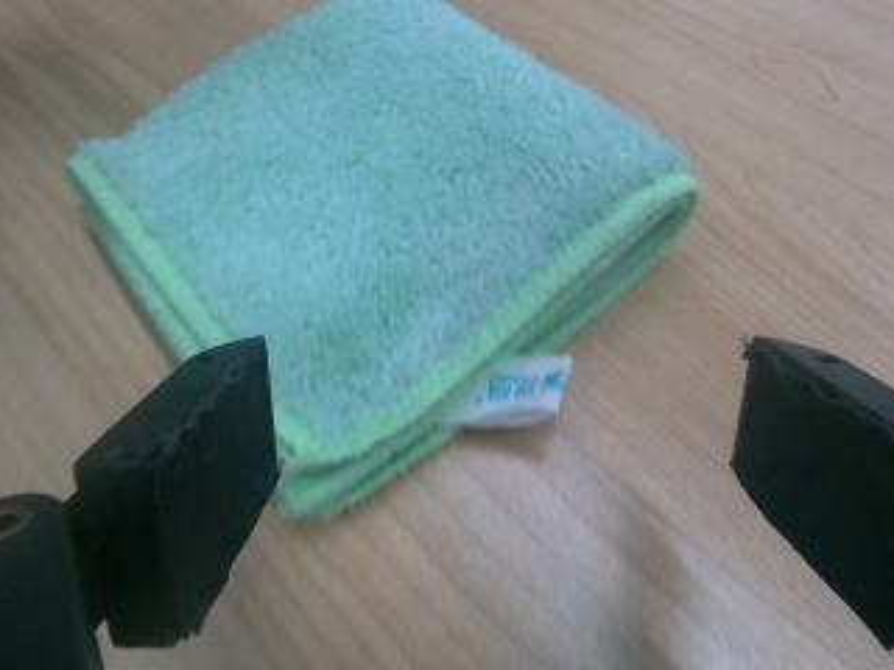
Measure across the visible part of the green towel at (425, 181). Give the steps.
Real size ≈ 12.0 cm
Edge pixels: (178, 355), (569, 81)
Size in pixels = √((569 − 178)² + (355 − 81)²) = 477 px
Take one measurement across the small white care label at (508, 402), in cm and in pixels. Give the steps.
Real size ≈ 1.5 cm
Edge pixels: (508, 361), (508, 428)
Size in pixels = 428 − 361 = 67 px
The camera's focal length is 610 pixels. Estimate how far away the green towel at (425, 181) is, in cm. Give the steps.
Distance from the camera = focal length × real size ÷ size in pixels = 610 × 12.0 ÷ 477 = 15.3 cm
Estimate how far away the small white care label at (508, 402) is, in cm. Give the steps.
Distance from the camera = focal length × real size ÷ size in pixels = 610 × 1.5 ÷ 67 = 13.7 cm
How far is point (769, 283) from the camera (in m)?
0.161
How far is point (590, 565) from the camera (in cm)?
12.6
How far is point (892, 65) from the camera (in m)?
0.205
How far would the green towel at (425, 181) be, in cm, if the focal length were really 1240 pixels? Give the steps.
Distance from the camera = focal length × real size ÷ size in pixels = 1240 × 12.0 ÷ 477 = 31.2 cm
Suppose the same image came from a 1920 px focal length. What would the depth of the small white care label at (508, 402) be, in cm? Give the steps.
Distance from the camera = focal length × real size ÷ size in pixels = 1920 × 1.5 ÷ 67 = 43.0 cm
